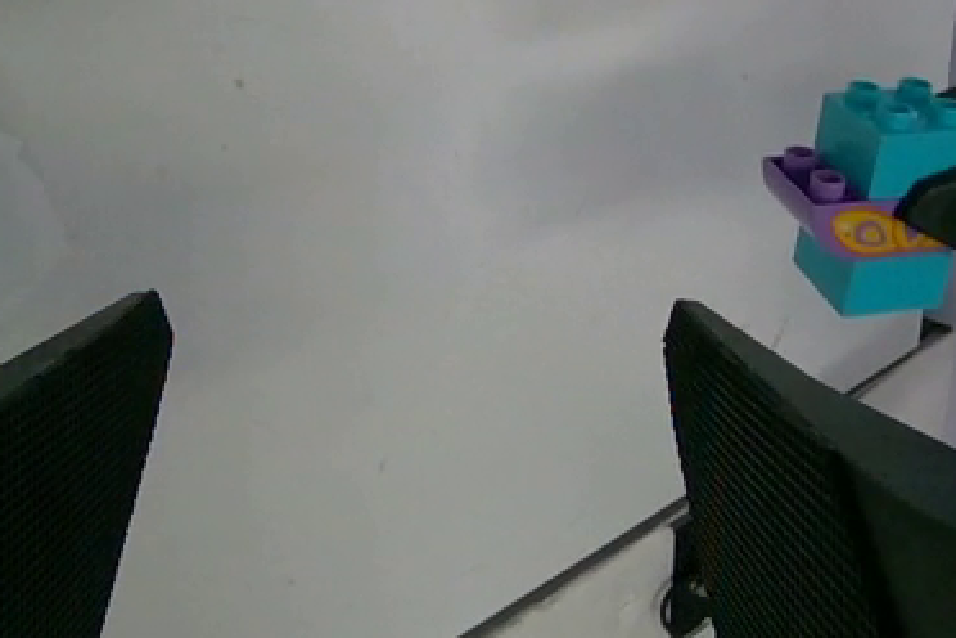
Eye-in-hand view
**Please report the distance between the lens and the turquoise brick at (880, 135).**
I'd say 26.2 cm.

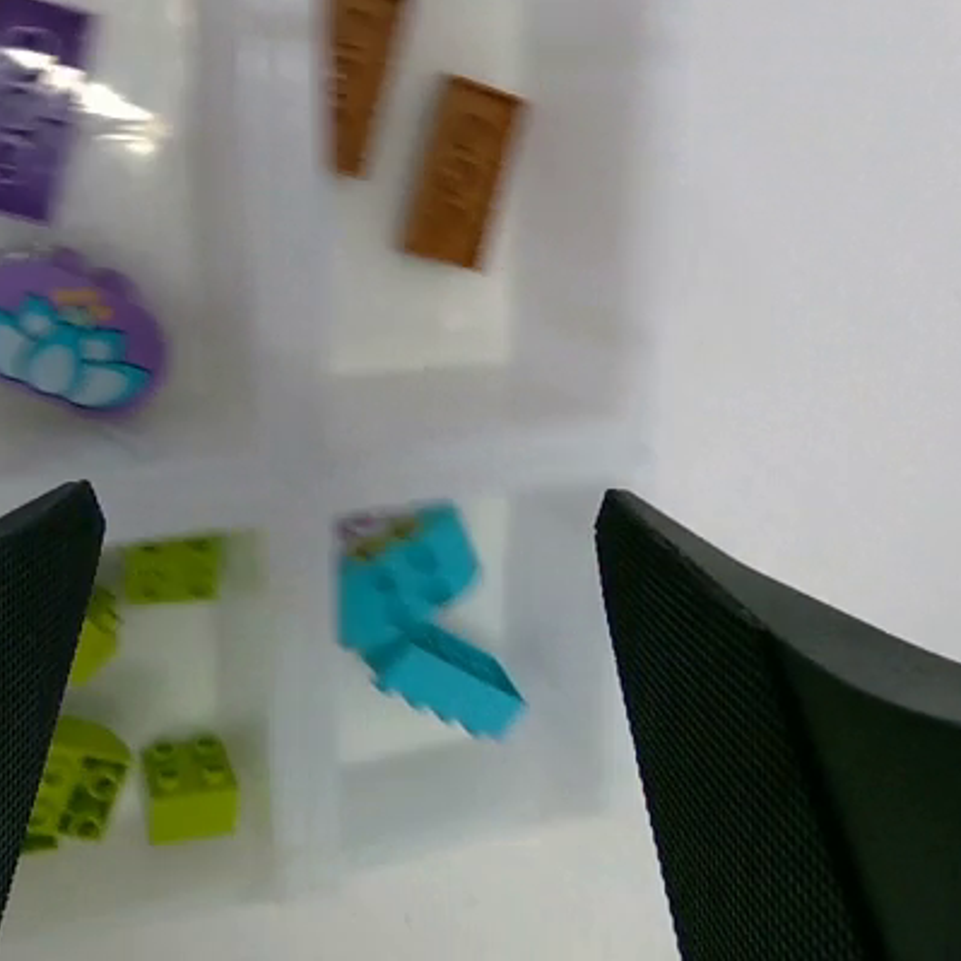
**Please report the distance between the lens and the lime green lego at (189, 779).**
I'd say 33.8 cm.

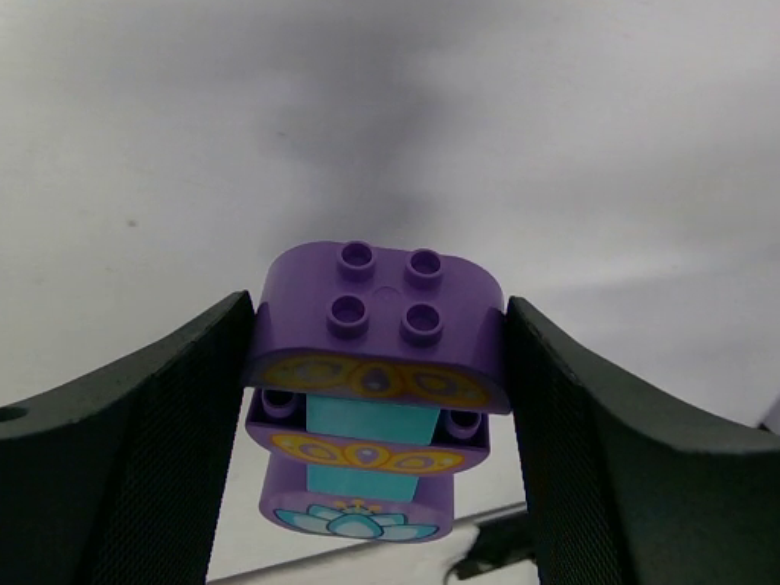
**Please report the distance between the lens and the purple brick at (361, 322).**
I'd say 11.9 cm.

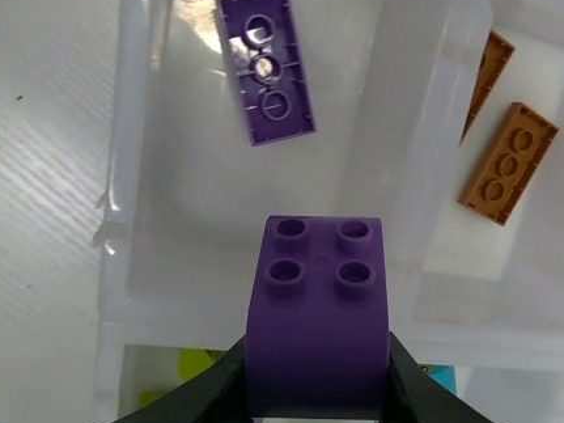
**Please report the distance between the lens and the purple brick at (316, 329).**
I'd say 11.9 cm.

